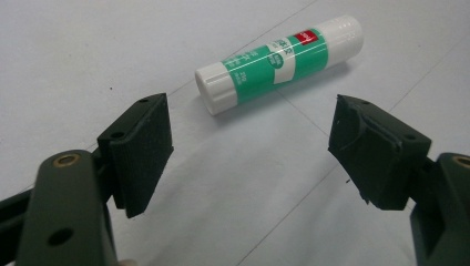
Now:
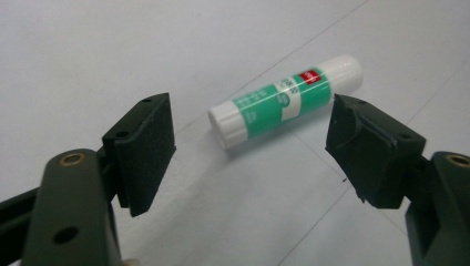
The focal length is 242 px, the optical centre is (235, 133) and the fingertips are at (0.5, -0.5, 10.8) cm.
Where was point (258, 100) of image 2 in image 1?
[250, 61]
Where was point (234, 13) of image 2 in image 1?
out of view
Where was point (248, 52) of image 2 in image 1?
[241, 17]
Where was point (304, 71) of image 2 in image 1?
[300, 32]
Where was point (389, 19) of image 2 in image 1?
out of view
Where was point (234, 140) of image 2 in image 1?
[222, 103]
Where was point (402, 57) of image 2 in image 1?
[407, 22]
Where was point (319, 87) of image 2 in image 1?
[316, 49]
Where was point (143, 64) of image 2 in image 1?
[128, 29]
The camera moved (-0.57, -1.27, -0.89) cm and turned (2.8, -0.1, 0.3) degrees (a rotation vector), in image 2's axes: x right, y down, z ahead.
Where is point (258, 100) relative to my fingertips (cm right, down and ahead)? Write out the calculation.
In image 1: (250, 61)
Lens distortion: small
Corrected for the turn = (250, 61) rotated by (-2.8, 0.1, -0.3) degrees = (250, 74)
Shift in y = 74 - 100 = -26 px
Pixels from centre = 74 - 133 = -59 px
Depth = (focal length * move down - pixels from centre * move ahead) / shift = (242 * (-1.27) - (-59) * (-0.89)) / (-26) = (-307.34 - 52.51) / (-26) = -359.85 / (-26) = 13.8 cm
Right of the camera = (x - centre x) * depth / focal length = (258 - 235) * 13.8 / 242 = 1.3 cm
Down from the camera = (y - centre y) * depth / focal length = (100 - 133) * 13.8 / 242 = -1.9 cm
From the fingertips = (right, down, depth) - fingertips = (1.3, -1.9, 13.8) - (0.5, -0.5, 10.8) = (0.8, -1.4, 3.0) cm
Would closing now pinch that exact spot? no
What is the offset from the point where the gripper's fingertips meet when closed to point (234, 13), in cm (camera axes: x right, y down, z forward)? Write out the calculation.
In image 1: out of view, so can't triangulate
Depth ≈ 20.6 cm
Right of the camera = (x - centre x) * depth / focal length = (234 - 235) * 20.6 / 242 = -0.1 cm
Down from the camera = (y - centre y) * depth / focal length = (13 - 133) * 20.6 / 242 = -10.2 cm
From the fingertips = (right, down, depth) - fingertips = (-0.1, -10.2, 20.6) - (0.5, -0.5, 10.8) = (-0.6, -9.7, 9.8) cm
Would closing now pinch that exact spot? no
